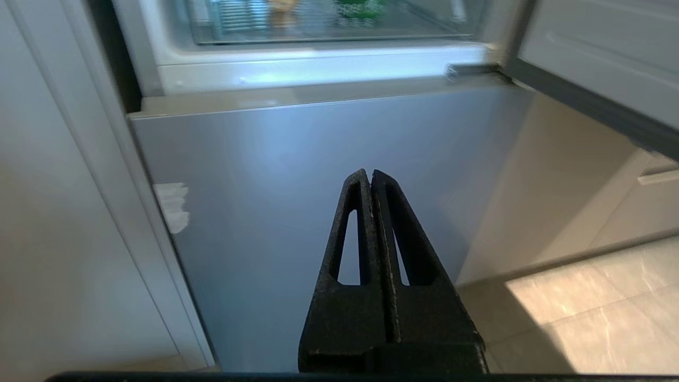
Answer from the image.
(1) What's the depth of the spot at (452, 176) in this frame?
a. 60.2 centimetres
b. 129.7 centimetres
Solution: a. 60.2 centimetres
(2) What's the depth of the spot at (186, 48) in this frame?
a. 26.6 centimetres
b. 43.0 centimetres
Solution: b. 43.0 centimetres
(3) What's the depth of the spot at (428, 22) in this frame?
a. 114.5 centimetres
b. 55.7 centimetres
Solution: b. 55.7 centimetres
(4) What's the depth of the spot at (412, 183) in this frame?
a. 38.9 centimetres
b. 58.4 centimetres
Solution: b. 58.4 centimetres
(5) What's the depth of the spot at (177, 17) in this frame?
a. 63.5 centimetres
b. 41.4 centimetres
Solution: b. 41.4 centimetres
